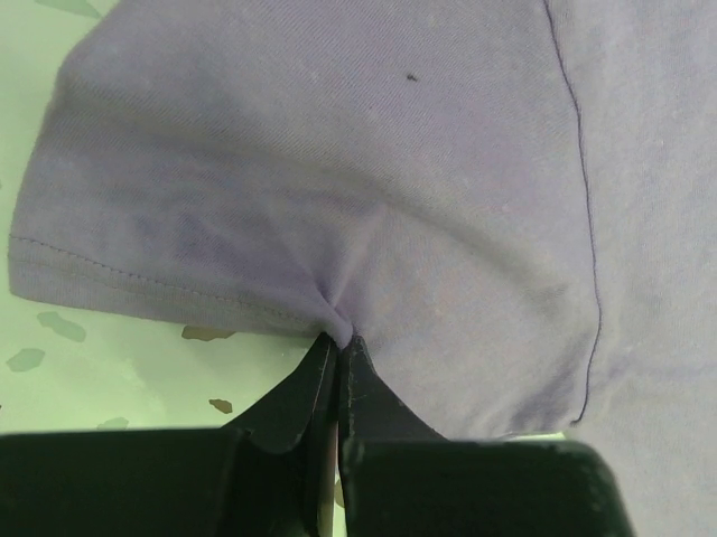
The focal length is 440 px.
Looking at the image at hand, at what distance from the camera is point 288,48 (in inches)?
4.34

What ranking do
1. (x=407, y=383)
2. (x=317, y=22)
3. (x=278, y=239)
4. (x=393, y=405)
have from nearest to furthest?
(x=393, y=405), (x=317, y=22), (x=278, y=239), (x=407, y=383)

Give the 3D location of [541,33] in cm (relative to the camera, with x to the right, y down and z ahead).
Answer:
(4.9, -6.7, 12.1)

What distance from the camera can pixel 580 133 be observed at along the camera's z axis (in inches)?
5.39

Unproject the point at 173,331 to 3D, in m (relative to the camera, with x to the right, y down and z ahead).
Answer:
(-0.061, 0.019, 0.138)

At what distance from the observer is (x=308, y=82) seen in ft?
0.373

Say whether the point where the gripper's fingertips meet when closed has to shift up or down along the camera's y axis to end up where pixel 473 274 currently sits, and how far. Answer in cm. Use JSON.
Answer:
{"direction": "up", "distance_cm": 2.4}

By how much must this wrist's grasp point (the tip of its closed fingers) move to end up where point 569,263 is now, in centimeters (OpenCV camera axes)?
(8.0, -2.7, 0.5)

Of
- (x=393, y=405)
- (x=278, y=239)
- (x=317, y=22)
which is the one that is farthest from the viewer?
(x=278, y=239)

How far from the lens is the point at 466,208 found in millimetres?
136

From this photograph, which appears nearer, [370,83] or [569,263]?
[370,83]

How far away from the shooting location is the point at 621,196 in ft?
0.489

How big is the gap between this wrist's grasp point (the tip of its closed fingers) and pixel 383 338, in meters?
0.015

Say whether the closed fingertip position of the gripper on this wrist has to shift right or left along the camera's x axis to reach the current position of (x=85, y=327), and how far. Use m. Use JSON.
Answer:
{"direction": "left", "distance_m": 0.078}

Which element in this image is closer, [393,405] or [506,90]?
[393,405]

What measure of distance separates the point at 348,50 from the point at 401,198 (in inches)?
1.70

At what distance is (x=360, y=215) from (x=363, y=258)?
0.015 metres

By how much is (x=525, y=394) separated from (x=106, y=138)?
17.1cm

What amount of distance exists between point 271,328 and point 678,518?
24.4 centimetres

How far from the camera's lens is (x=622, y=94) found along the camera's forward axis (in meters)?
0.133

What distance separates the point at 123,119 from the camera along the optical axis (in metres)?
0.109

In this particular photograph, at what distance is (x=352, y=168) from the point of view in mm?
124

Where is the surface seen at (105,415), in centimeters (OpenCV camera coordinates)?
(-8.7, 4.8, 14.5)

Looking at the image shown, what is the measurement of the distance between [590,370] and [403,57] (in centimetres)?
14.2

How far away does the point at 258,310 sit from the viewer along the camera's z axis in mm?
137

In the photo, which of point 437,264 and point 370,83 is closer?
point 370,83

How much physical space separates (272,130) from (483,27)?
6.4cm
